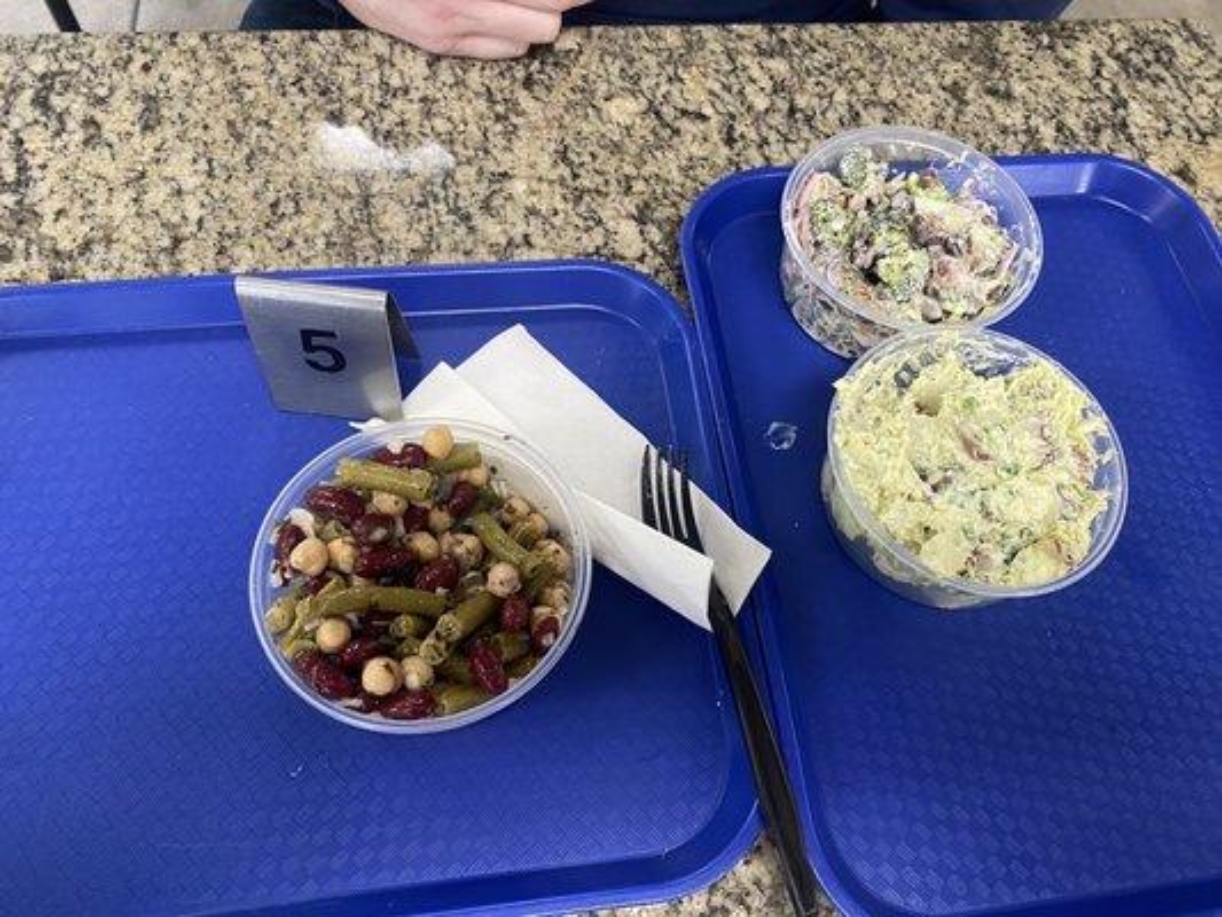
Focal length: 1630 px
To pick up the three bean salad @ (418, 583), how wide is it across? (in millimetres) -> 106 millimetres wide.
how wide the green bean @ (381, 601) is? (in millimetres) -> Roughly 8 millimetres.
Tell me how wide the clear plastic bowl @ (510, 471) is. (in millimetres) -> It measures about 124 millimetres.
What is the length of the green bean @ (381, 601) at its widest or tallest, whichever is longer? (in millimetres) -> Somewhere around 43 millimetres.
